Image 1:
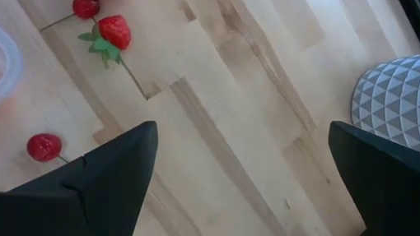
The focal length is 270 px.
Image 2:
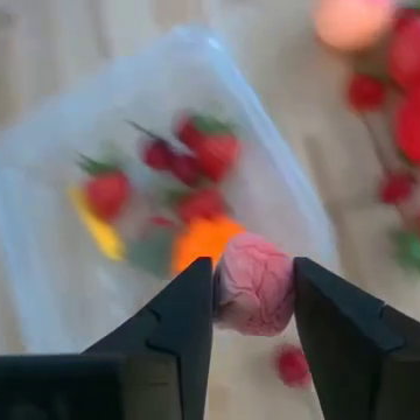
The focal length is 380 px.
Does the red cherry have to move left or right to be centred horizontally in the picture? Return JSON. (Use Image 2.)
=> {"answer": "left"}
